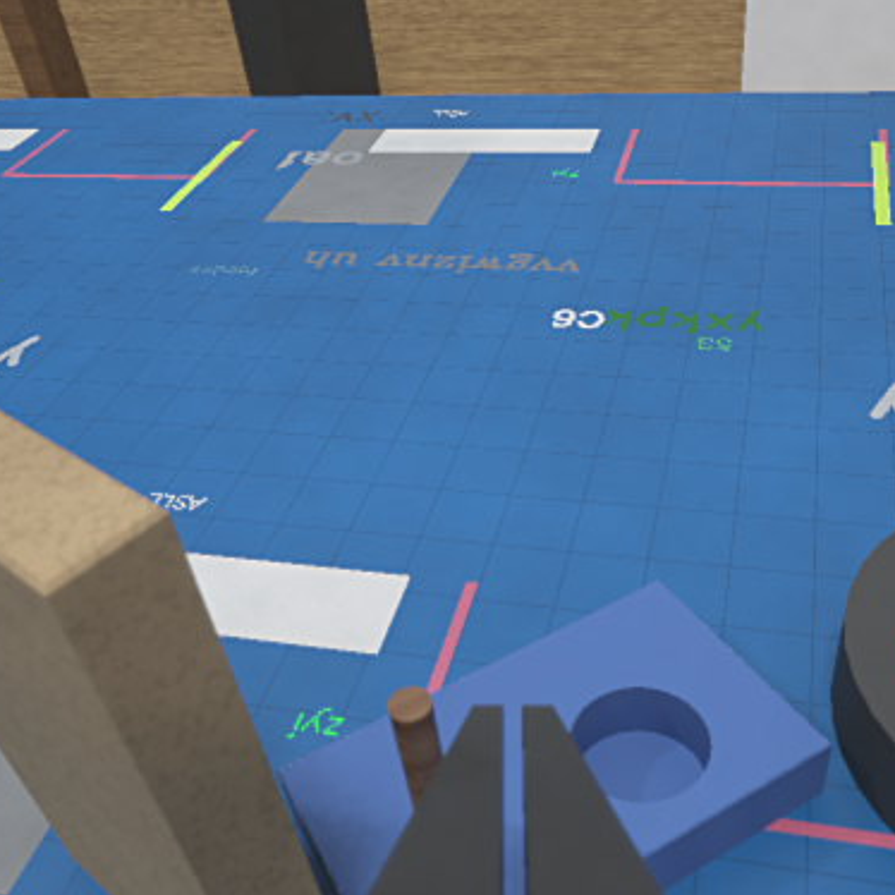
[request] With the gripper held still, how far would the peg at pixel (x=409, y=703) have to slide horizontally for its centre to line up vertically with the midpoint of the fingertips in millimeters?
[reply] ~28 mm
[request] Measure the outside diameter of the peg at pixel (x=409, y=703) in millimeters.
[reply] ~8 mm
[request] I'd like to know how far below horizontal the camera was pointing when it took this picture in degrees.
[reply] ~36 degrees
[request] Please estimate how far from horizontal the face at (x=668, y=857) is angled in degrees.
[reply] ~89 degrees
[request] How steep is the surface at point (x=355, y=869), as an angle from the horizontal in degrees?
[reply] ~0 degrees
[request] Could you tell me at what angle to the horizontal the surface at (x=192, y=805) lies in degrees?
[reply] ~90 degrees
